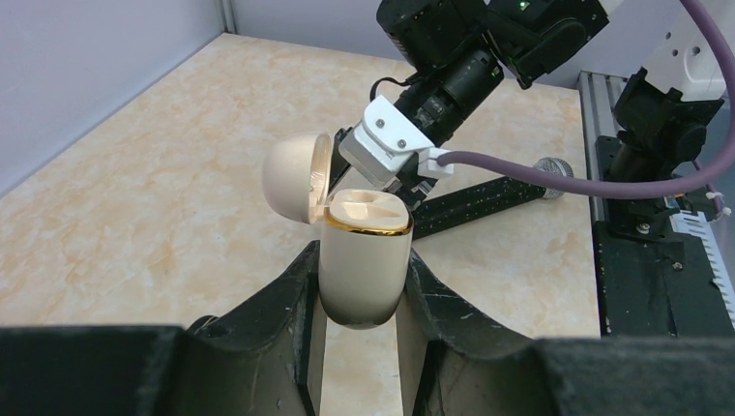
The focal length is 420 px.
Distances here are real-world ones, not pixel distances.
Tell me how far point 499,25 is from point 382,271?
0.289 metres

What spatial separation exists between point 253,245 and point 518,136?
16.36 inches

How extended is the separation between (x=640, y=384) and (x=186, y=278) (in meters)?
0.460

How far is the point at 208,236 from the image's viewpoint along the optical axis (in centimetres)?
47.6

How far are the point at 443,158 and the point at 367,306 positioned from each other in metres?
0.185

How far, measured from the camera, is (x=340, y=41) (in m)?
0.865

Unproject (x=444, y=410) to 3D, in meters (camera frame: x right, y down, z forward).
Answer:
(0.011, 0.029, 0.060)

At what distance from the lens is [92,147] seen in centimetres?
58.4

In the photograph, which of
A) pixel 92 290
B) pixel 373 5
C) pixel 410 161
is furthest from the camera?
pixel 373 5

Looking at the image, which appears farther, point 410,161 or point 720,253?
point 720,253

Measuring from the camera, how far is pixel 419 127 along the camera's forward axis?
0.346 m

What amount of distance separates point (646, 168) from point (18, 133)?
31.41 inches

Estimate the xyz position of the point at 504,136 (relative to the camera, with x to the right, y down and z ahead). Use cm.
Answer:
(20.4, -10.6, 62.6)

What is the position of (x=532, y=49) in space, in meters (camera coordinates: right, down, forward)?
(0.127, -0.122, 0.321)

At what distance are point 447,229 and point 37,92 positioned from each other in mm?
576

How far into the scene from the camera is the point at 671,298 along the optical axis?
1.404 ft

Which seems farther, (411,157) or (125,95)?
(125,95)

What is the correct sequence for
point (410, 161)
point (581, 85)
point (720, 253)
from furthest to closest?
point (581, 85) > point (720, 253) > point (410, 161)

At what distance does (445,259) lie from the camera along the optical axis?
1.520 ft

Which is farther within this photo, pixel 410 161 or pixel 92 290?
pixel 92 290

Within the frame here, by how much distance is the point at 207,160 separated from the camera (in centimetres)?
57.2

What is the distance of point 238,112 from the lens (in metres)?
0.654

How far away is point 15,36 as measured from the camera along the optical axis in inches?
20.15
